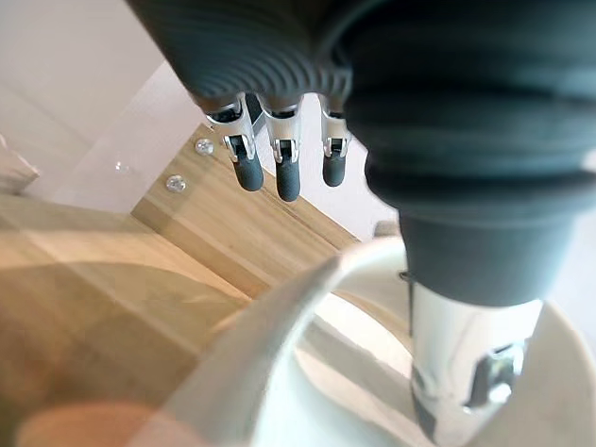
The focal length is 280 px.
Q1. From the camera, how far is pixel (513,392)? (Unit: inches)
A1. 4 in

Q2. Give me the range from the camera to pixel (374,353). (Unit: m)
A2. 0.15 m

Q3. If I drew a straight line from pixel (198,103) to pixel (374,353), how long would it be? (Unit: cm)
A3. 14 cm

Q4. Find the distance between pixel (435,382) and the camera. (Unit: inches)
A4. 3 in

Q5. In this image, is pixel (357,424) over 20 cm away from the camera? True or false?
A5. False

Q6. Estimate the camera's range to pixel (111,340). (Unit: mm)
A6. 67 mm

